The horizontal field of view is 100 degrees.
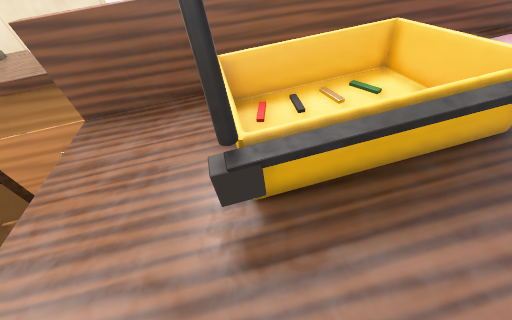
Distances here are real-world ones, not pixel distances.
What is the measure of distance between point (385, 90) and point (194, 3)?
52.5cm

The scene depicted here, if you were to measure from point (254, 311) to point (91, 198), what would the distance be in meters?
0.357

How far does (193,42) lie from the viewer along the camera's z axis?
167mm

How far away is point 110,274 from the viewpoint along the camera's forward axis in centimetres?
29.2

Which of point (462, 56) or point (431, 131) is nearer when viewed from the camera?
point (431, 131)

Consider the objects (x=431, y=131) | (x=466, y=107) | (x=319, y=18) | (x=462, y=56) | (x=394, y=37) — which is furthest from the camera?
(x=319, y=18)

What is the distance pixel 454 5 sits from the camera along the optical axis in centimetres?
66.4

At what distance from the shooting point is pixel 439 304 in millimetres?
225

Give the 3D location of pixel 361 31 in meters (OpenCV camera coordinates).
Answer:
(0.264, -0.321, 0.538)

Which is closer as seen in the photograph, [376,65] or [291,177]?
[291,177]

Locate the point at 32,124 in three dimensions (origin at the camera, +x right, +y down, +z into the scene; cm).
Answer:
(-107.5, -17.1, 103.5)

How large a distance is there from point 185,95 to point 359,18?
55.8cm

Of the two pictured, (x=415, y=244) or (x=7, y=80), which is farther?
(x=7, y=80)

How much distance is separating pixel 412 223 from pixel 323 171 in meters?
0.134

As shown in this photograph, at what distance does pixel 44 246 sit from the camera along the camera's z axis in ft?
1.106

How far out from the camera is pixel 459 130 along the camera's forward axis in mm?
351

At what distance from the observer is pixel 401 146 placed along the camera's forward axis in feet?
1.127

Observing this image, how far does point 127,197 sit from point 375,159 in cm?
43.5

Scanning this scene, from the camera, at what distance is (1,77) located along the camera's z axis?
3.001ft

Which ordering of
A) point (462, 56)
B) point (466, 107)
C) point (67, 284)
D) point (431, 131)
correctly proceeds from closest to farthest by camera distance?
point (466, 107), point (67, 284), point (431, 131), point (462, 56)

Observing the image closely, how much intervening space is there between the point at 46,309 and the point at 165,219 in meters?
0.167

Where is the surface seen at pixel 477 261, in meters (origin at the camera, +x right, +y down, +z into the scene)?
(0.256, 0.117, 0.249)

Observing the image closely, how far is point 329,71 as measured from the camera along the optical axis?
0.589 meters
